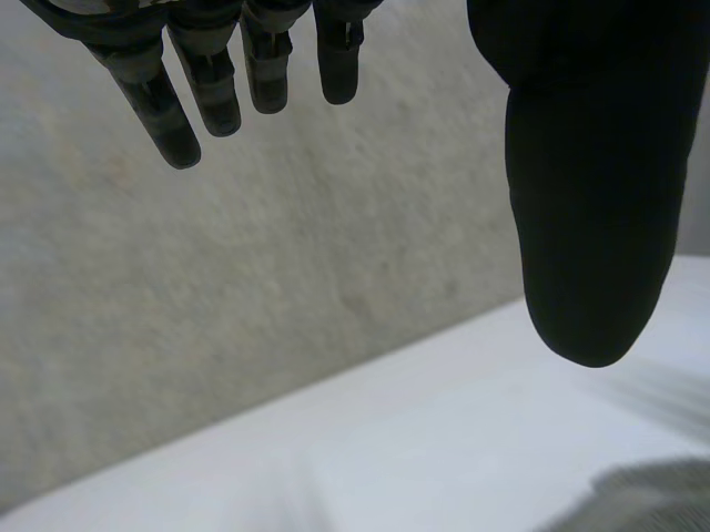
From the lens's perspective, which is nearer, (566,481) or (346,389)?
(566,481)

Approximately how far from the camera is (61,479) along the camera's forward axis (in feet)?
2.049

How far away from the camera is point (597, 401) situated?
0.551 metres

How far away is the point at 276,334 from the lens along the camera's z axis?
2.308 ft

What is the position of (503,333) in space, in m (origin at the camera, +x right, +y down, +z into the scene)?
(0.257, 0.111, 0.759)

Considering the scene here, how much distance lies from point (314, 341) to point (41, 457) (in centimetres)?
42.1

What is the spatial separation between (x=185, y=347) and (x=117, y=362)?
0.317ft

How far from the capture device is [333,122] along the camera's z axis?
2.287 feet

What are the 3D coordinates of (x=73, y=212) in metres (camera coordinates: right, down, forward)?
(-0.388, -0.079, 0.594)

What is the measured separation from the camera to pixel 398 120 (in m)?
0.732

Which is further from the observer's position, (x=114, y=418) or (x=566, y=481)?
(x=114, y=418)

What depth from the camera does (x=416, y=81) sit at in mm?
734

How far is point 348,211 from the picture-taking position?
0.721 m

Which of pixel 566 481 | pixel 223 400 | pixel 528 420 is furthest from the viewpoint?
pixel 223 400

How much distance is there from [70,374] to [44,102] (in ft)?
1.223

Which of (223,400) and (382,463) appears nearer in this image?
(382,463)

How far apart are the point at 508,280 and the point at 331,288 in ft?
1.160

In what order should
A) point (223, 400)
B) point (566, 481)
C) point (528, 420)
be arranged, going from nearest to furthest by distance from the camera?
point (566, 481) < point (528, 420) < point (223, 400)

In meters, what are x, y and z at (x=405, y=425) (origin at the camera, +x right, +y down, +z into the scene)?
(0.067, 0.212, 0.593)

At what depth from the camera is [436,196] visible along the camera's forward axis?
768 mm

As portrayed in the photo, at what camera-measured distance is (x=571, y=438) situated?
1.667 ft

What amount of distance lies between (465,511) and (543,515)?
76 mm

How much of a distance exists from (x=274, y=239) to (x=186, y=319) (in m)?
0.179
